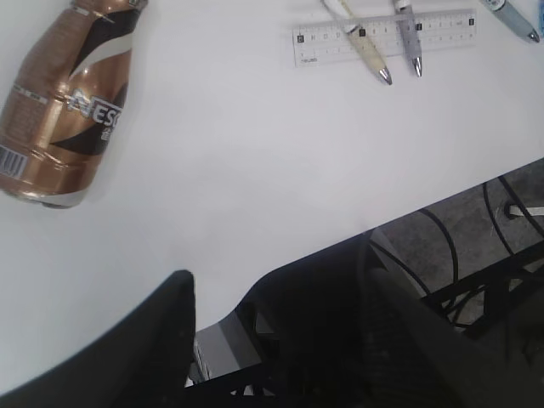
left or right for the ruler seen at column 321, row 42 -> right
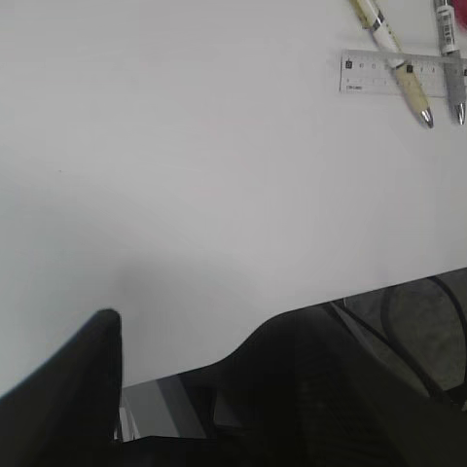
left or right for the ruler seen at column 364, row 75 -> right
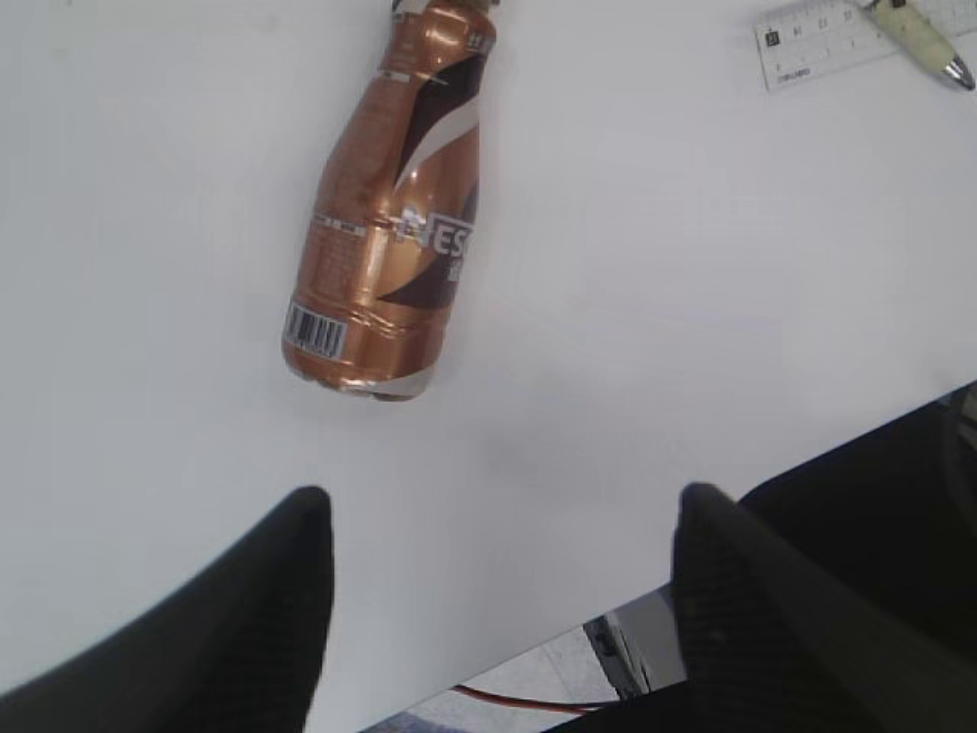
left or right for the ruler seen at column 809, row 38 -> right
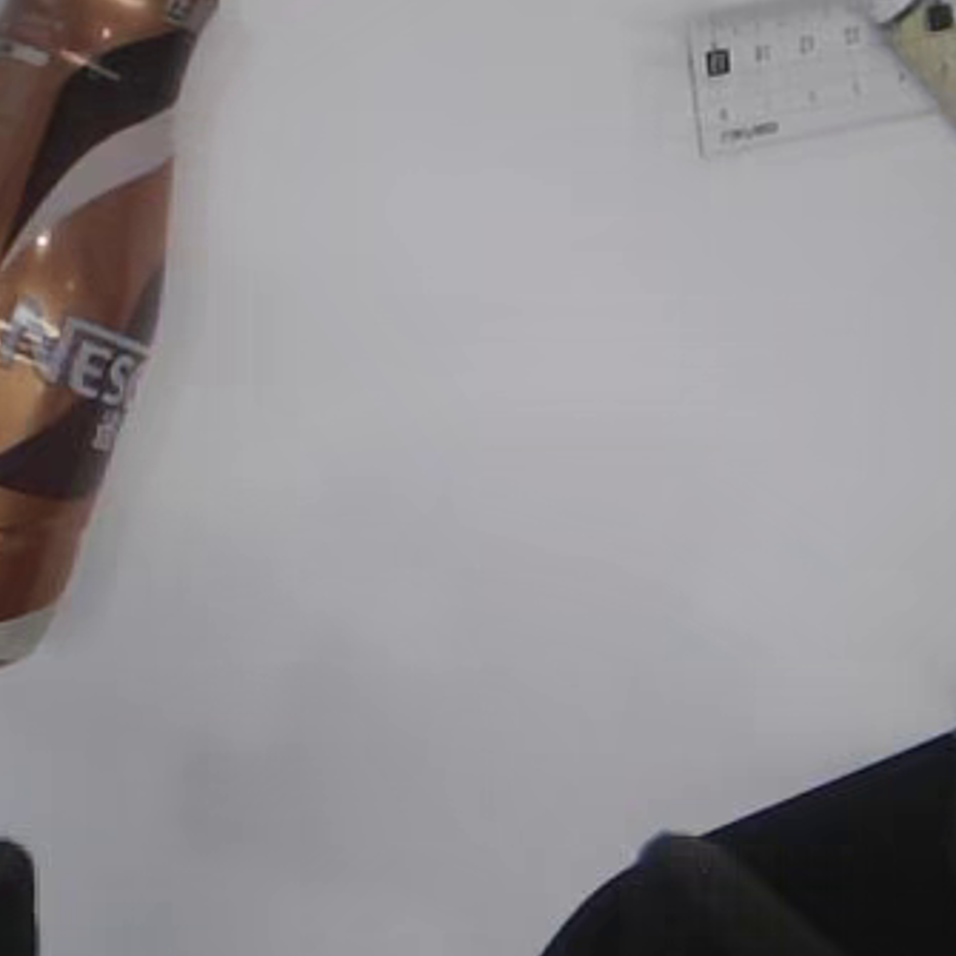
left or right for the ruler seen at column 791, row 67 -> right
